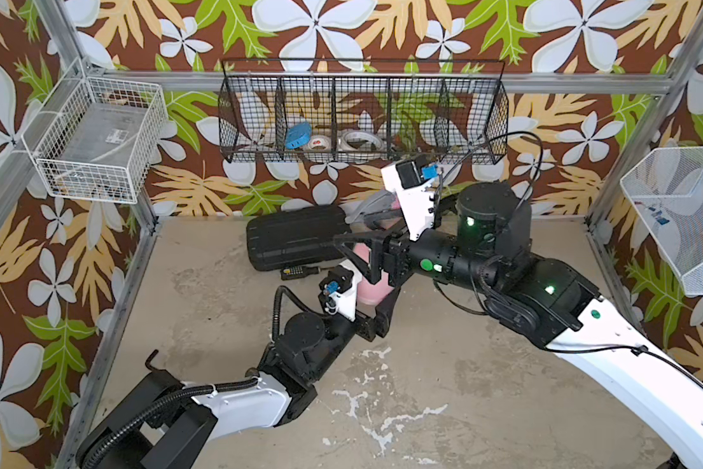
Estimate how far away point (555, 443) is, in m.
0.871
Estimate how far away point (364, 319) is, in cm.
71.8
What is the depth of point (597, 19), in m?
0.878
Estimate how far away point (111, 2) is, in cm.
85.2
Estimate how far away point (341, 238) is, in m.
0.578
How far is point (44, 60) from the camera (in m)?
0.842
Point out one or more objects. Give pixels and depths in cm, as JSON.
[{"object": "pink spray bottle", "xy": [368, 293], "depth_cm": 75.1}, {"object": "pink grey spray nozzle", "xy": [378, 210], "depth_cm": 65.0}, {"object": "blue round item in basket", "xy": [297, 135], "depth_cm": 97.0}, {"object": "black yellow screwdriver", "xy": [289, 272], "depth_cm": 109.3}, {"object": "black plastic case", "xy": [294, 237], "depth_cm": 111.6}, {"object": "white tape roll in basket", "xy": [356, 140], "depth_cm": 100.7}]
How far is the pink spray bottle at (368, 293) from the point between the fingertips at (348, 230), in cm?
16.3
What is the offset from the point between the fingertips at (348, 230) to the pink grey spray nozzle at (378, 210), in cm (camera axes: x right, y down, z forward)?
4.1, -3.1, 3.1
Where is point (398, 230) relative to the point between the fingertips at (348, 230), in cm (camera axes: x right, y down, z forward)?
5.8, 0.5, -7.4
